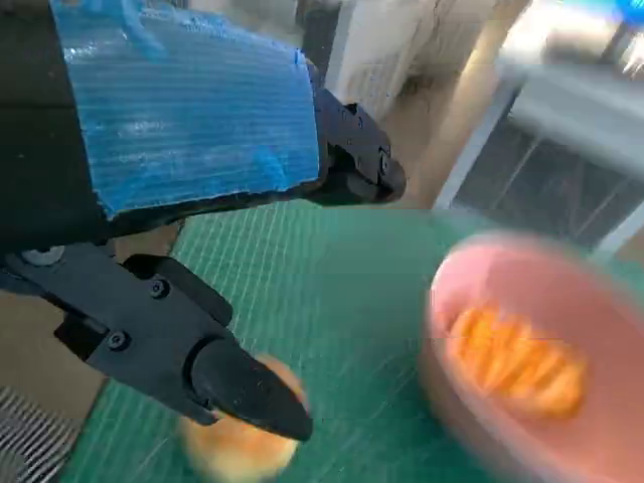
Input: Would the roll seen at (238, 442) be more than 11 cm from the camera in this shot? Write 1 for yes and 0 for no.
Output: 1
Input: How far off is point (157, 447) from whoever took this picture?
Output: Approximately 26.5 cm.
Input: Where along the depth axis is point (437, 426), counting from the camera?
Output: 33.4 cm or so.
